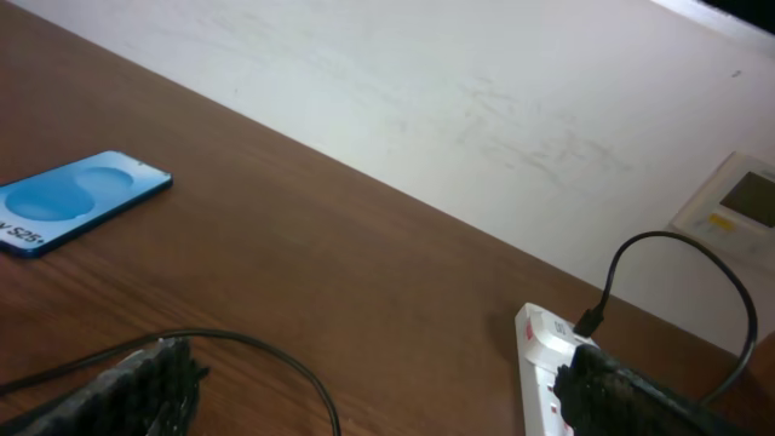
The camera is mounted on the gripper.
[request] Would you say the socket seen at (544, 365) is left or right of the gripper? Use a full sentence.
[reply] In the photo, the socket seen at (544, 365) is found to the right of the gripper.
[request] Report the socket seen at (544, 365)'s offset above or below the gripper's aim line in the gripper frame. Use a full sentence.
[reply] The TCP, moving up or down in the tool frame to center on the socket seen at (544, 365), needs to go 19.9 cm down.
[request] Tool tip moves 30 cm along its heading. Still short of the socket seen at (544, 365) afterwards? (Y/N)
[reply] N
